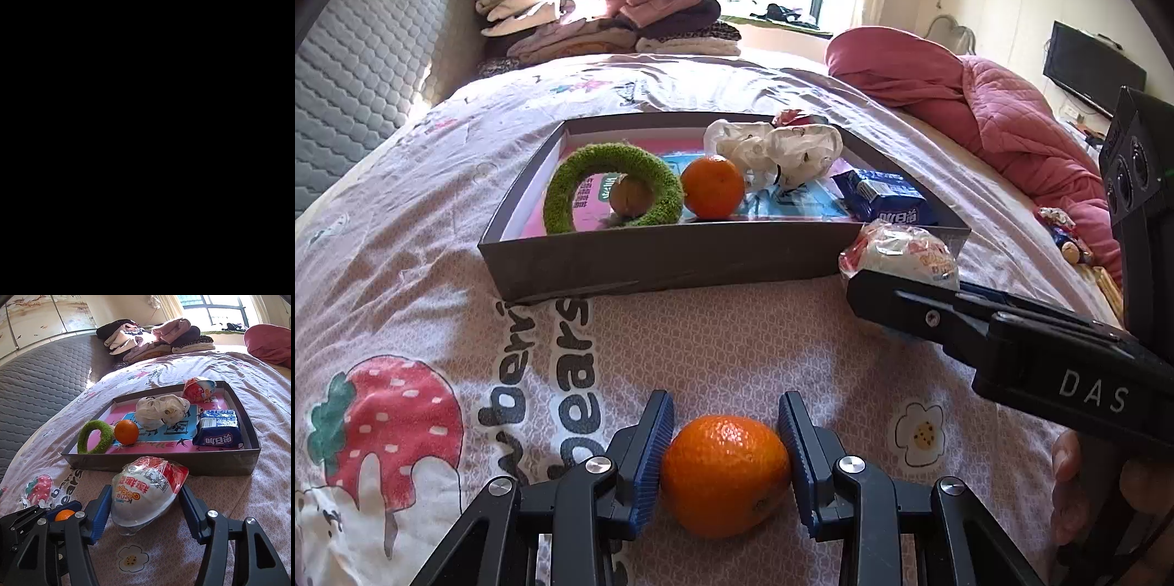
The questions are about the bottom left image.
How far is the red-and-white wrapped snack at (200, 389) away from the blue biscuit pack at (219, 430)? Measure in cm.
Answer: 12.4 centimeters
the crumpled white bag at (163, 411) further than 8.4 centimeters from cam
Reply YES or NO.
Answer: YES
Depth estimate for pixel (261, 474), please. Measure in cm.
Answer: 10.7 centimeters
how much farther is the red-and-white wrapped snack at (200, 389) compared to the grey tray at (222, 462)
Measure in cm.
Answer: 11.2 centimeters
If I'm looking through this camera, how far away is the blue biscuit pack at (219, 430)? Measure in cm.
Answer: 14.0 centimeters
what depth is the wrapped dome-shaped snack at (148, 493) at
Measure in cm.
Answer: 9.0 centimeters
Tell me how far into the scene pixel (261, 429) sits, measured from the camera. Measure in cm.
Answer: 15.0 centimeters
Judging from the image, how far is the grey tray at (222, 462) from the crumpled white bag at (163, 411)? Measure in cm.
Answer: 10.6 centimeters
